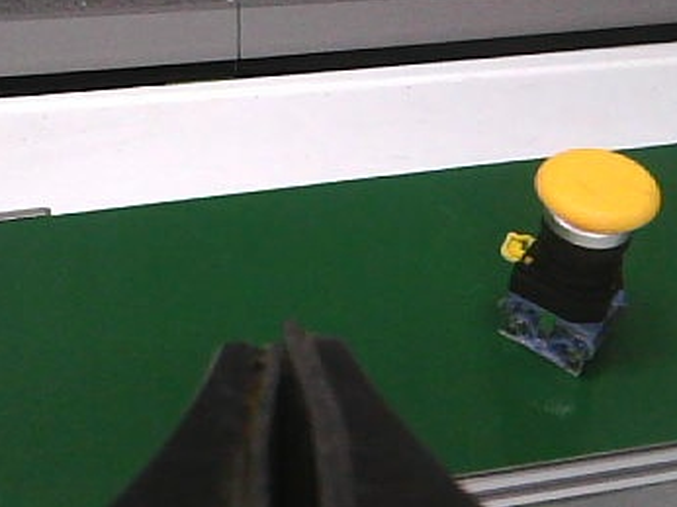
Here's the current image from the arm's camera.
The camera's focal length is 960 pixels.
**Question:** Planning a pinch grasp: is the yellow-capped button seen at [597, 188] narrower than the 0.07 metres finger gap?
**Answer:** Yes

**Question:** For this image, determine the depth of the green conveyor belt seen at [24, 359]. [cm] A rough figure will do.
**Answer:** 35

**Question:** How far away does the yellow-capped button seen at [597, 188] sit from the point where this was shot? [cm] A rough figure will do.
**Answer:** 31

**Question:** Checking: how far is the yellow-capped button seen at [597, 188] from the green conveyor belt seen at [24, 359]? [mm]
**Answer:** 208

